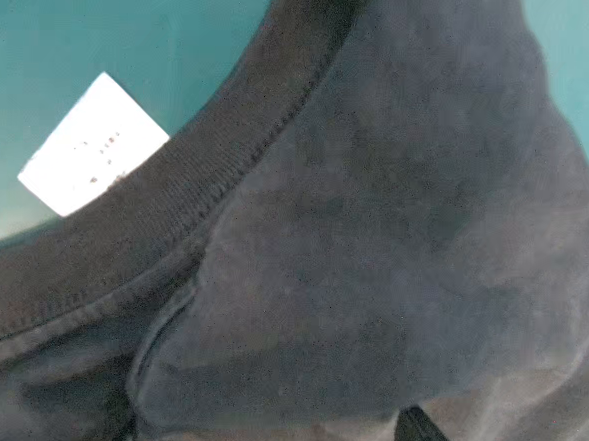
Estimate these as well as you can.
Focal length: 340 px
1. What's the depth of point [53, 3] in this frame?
~6.8 cm
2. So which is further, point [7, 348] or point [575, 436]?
Point [575, 436]
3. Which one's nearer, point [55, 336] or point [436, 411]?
Point [55, 336]
